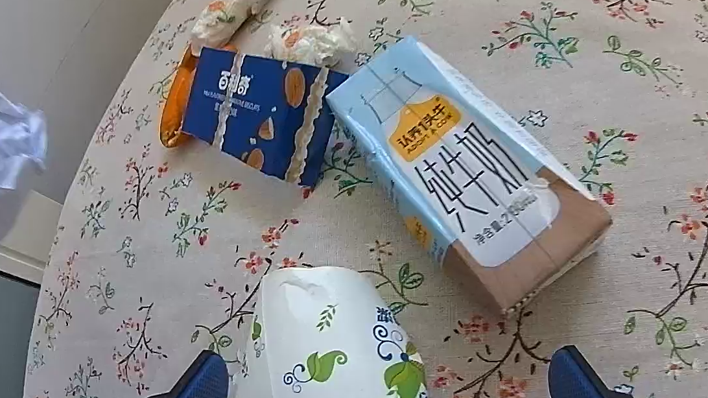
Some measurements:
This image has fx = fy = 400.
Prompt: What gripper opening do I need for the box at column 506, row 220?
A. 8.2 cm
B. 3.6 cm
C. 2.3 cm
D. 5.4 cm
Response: D. 5.4 cm

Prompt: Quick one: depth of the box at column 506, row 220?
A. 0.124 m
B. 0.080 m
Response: A. 0.124 m

